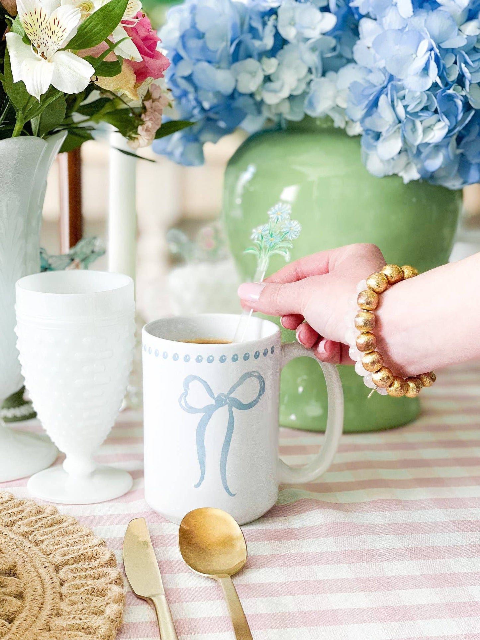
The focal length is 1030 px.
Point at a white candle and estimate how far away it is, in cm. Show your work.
Position in the image: (122, 208)
Opposite edges: (118, 132), (125, 274)
Span in the image = √((125 − 118)² + (274 − 132)²) = 142 px
True span ≈ 11.2 cm
Distance = focal length × true span ÷ span in the image = 1030 × 11.2 ÷ 142 = 81.2 cm
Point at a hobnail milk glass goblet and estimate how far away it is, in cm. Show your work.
Position in the image: (77, 374)
Opposite edges: (73, 271), (80, 503)
Span in the image = √((80 − 73)² + (503 − 271)²) = 232 px
True span ≈ 15.0 cm
Distance = focal length × true span ÷ span in the image = 1030 × 15.0 ÷ 232 = 66.6 cm
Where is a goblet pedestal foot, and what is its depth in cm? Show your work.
Position in the image: (79, 486)
Opposite edges: (27, 487), (132, 483)
Span in the image = √((132 − 27)² + (487 − 483)²) = 105 px
True span ≈ 7.0 cm
Distance = focal length × true span ÷ span in the image = 1030 × 7.0 ÷ 105 = 68.7 cm
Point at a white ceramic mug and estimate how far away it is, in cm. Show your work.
Position in the image: (221, 417)
Opposite edges: (207, 315), (240, 523)
Span in the image = √((240 − 207)² + (523 − 315)²) = 211 px
True span ≈ 12.9 cm
Distance = focal length × true span ÷ span in the image = 1030 × 12.9 ÷ 211 = 63.0 cm
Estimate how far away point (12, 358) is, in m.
0.706
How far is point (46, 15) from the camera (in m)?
0.603
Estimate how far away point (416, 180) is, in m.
0.763
